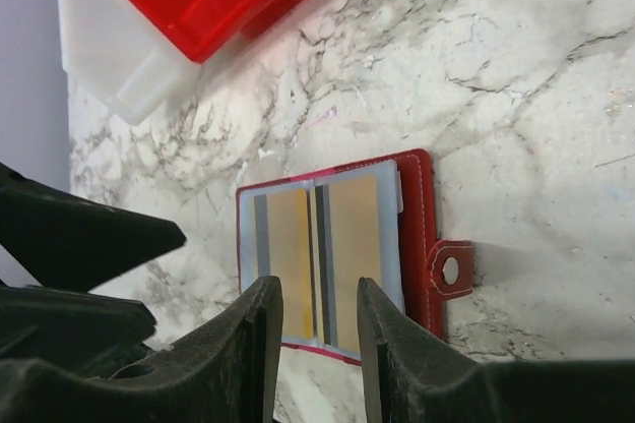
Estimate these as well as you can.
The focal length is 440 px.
The forward offset of the card holder near <428, 251> from the gripper's fingertips along the approach axis is 3.6 centimeters.
The horizontal offset in the image from the tool tip to the card holder near <428, 251> is 4.7 centimeters right.
